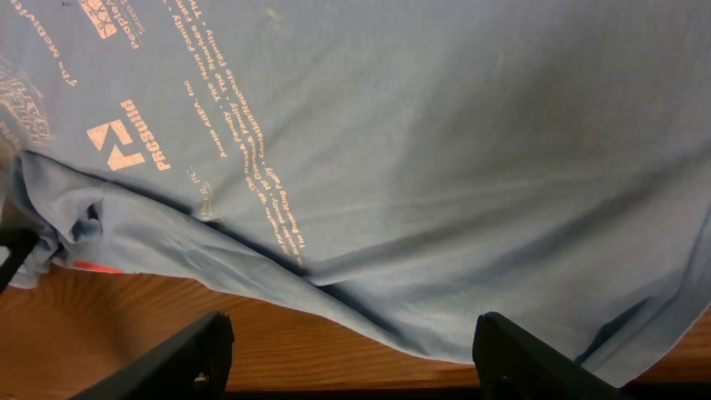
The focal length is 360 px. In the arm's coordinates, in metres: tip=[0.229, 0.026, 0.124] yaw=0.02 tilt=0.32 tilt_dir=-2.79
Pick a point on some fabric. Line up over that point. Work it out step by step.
Fabric: pixel (403, 166)
Going straight down, the gripper lands at: (424, 145)
Error right in the image ~ -0.011 m
Error up in the image ~ -0.015 m
Image right, in the arm's axes = (cos(yaw), sin(yaw)) = (cos(0.02), sin(0.02)) = (1.000, 0.020)
Image up, in the arm's axes = (-sin(yaw), cos(yaw)) = (-0.020, 1.000)
Move = error right * image right + error up * image up = -0.011 * (1.000, 0.020) + (-0.015) * (-0.020, 1.000) = (-0.011, -0.015) m
New position = tip + move = (0.229, 0.026) + (-0.011, -0.015) = (0.218, 0.011) m
Distance to move = sqrt((-0.011)**2 + (-0.015)**2) = 0.019 m
Already lined up (within 0.02 m)? 0.019 < 0.02, so yes
